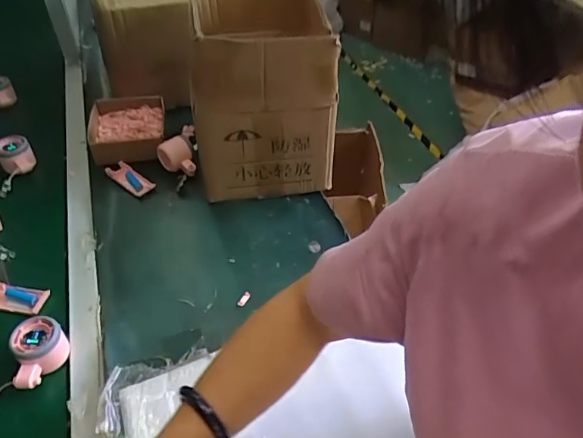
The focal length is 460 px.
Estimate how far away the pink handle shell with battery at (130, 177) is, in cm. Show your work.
Endpoints: (107, 167), (145, 194)
True size: about 8.8 cm
Size in the image = sqrt((145 - 107)^2 + (194 - 167)^2) = 47 px
Distance from the camera = focal length * true size / size in the image = 460 * 8.8 / 47 = 86.1 cm
